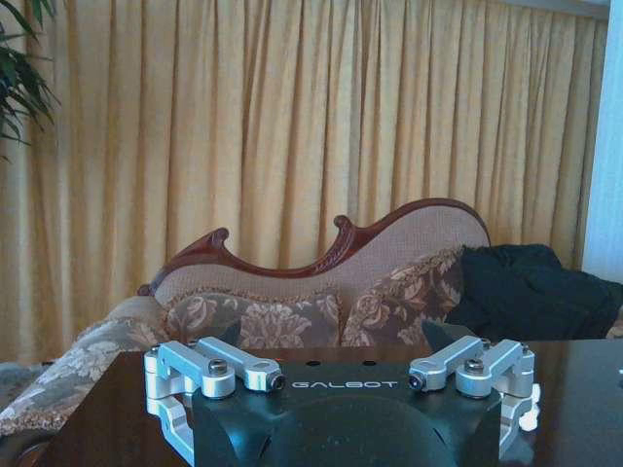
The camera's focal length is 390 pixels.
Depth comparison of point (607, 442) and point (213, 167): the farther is point (213, 167).
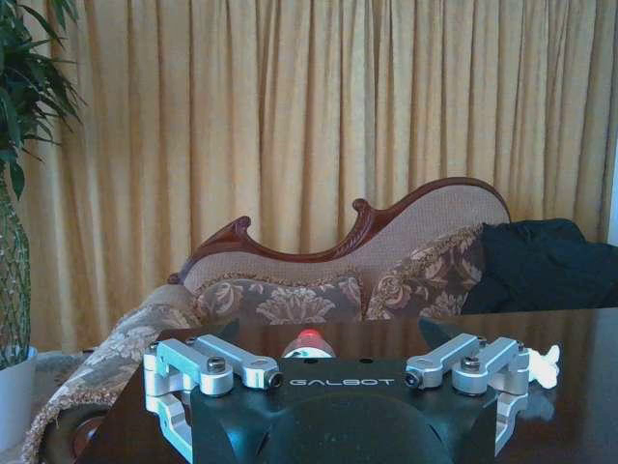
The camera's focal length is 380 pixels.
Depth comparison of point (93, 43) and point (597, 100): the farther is point (597, 100).
